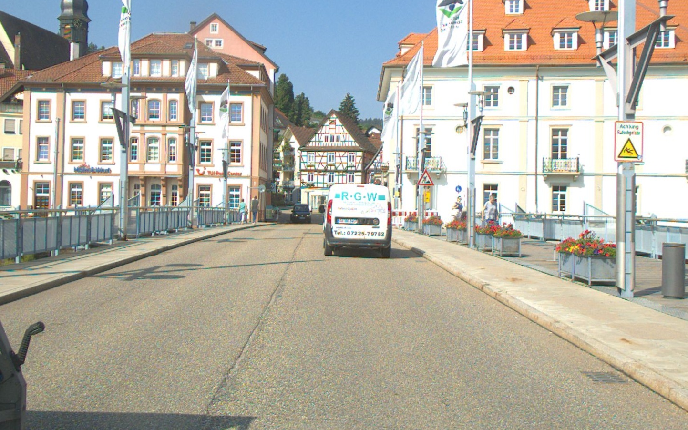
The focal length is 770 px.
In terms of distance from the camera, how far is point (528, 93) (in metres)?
51.5

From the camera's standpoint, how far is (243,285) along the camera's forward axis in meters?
12.2

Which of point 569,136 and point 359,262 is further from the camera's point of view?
point 569,136

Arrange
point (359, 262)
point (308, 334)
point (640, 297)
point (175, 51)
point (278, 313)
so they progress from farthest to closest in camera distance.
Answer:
1. point (175, 51)
2. point (359, 262)
3. point (640, 297)
4. point (278, 313)
5. point (308, 334)

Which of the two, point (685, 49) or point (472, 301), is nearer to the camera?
point (472, 301)

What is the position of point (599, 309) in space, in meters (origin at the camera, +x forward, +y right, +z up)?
(10.06, 3.30, -1.16)

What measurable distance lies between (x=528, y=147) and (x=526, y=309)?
42523 millimetres

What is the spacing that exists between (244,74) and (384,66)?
1535 cm

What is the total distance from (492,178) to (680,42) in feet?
50.2

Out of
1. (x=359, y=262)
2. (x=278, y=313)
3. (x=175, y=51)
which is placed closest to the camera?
(x=278, y=313)

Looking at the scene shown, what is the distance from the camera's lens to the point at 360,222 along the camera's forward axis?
64.4ft

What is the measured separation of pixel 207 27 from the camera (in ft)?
233

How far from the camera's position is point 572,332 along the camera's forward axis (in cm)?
860

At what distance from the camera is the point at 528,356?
7.37 metres

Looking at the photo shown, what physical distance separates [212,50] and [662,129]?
4014cm

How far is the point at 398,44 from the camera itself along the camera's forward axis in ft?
190

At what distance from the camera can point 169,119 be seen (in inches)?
2427

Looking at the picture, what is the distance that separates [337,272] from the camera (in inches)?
592

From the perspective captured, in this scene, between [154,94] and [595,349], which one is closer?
[595,349]

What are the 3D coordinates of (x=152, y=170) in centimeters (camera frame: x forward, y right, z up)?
(6166, -1539, 339)

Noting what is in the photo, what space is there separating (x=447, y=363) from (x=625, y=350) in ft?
5.67

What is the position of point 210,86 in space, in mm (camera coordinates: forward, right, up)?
(62293, -10926, 10012)

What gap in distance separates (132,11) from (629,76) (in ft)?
121
